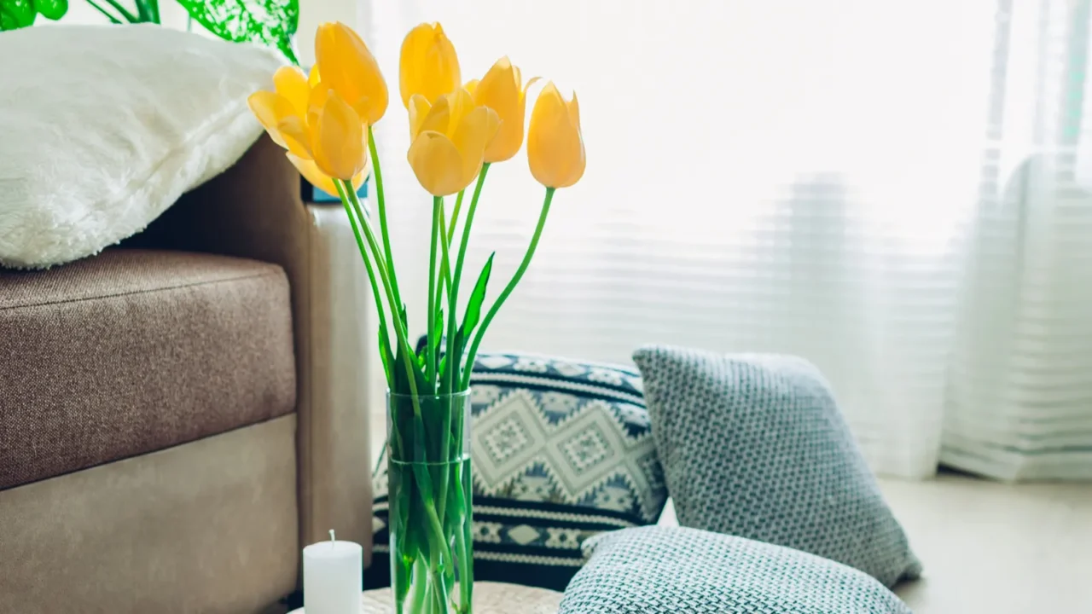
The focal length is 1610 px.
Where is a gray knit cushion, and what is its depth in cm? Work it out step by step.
Pixel: (769, 458)
Edges: (636, 353), (917, 574)
Span in the image = √((917 - 636)² + (574 - 353)²) = 357 px
True span ≈ 47.0 cm
Depth = focal length × true span / span in the image = 1610 × 47.0 / 357 = 212.0 cm
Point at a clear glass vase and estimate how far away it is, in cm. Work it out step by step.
Pixel: (430, 501)
Edges: (426, 396), (432, 613)
Span in the image = √((432 - 426)² + (613 - 396)²) = 217 px
True span ≈ 19.9 cm
Depth = focal length × true span / span in the image = 1610 × 19.9 / 217 = 147.6 cm
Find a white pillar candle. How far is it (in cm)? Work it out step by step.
Pixel: (333, 577)
Edges: (328, 613), (333, 532)
Span in the image = √((333 - 328)² + (613 - 532)²) = 81 px
True span ≈ 7.8 cm
Depth = focal length × true span / span in the image = 1610 × 7.8 / 81 = 155.0 cm
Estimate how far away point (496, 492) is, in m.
2.161
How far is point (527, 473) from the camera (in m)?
2.161
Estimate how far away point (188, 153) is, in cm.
196.4
